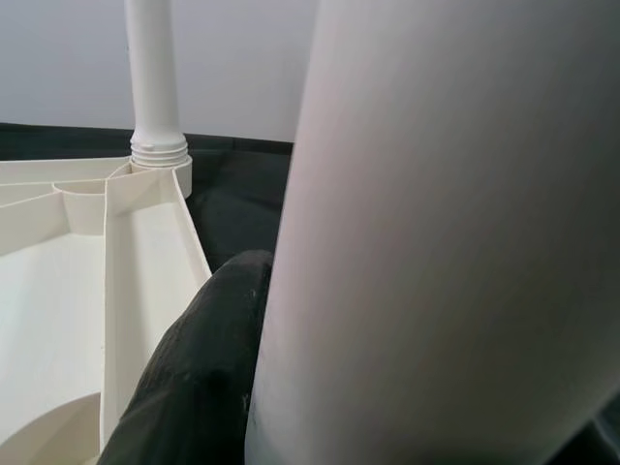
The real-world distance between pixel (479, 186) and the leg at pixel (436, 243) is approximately 0.9 cm.
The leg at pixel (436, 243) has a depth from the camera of 5.2 cm.
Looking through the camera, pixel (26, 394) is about 17.7 cm away.
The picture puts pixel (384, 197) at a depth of 5.2 cm.
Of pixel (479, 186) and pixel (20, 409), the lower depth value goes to pixel (479, 186).
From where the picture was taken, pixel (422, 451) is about 6.6 cm away.
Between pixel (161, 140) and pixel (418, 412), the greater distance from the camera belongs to pixel (161, 140).
